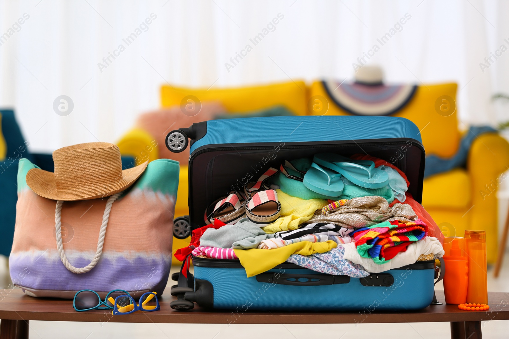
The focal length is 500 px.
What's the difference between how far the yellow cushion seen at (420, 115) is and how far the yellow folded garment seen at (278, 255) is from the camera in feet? 5.4
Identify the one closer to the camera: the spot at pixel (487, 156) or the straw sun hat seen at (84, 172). straw sun hat seen at (84, 172)
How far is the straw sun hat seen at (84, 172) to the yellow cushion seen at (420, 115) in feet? 6.7
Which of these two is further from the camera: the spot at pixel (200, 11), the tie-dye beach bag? spot at pixel (200, 11)
